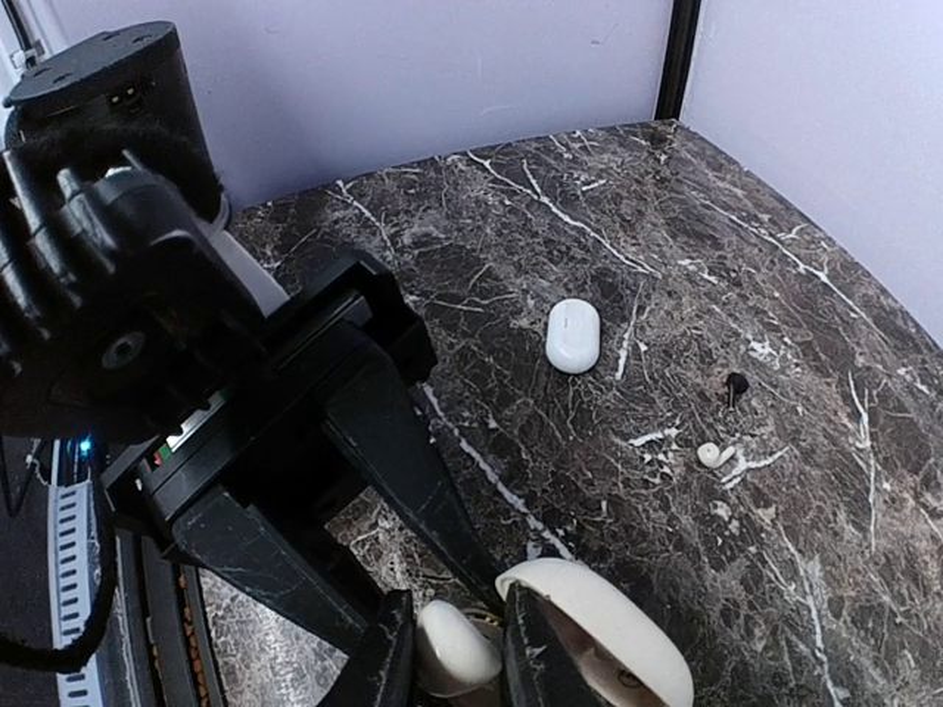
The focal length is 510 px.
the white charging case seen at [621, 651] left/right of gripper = right
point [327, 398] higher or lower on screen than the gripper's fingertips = higher
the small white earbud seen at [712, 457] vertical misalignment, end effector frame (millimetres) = 106 down
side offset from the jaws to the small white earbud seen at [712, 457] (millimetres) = 170 to the right
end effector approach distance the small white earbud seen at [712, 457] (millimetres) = 184
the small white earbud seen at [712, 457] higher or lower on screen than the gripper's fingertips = higher
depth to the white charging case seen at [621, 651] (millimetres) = 84
